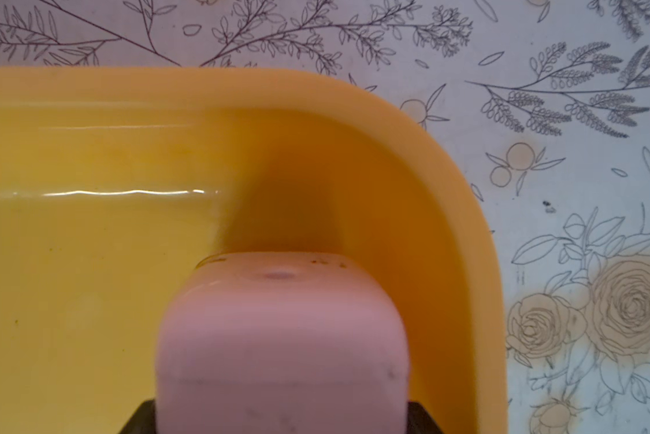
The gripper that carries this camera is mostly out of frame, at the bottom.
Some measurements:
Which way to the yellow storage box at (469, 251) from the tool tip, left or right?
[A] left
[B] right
B

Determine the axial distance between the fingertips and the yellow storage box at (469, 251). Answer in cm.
1.0 centimeters

